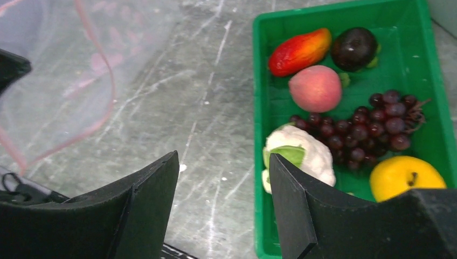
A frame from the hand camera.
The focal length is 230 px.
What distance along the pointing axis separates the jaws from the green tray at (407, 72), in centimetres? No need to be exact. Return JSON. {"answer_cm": 22}
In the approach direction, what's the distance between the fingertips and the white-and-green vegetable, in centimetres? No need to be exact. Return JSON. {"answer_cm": 8}
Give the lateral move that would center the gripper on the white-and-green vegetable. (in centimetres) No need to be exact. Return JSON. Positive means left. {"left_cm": -10}
